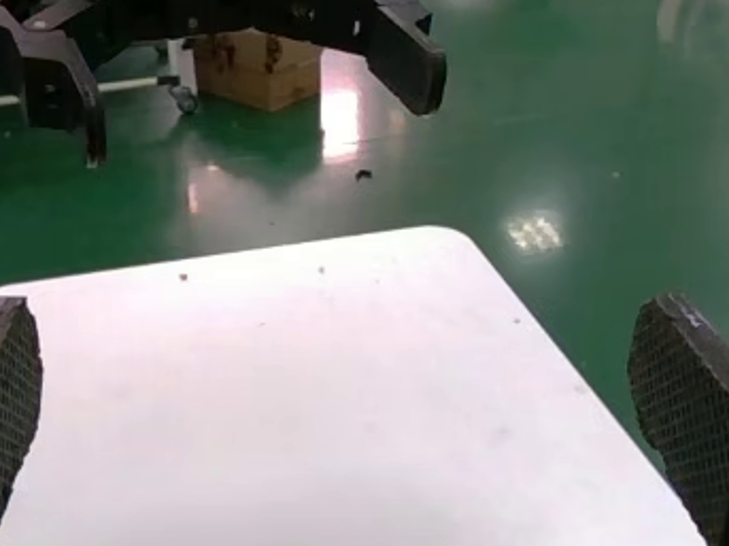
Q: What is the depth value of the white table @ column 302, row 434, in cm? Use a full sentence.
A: The range from the camera to the white table @ column 302, row 434 is 75.5 centimeters.
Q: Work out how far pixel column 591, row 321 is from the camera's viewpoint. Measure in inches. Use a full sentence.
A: Along the camera's viewing axis, pixel column 591, row 321 is 69.5 inches out.
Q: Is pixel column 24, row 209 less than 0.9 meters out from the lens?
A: No.
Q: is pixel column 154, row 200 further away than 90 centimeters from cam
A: Yes.
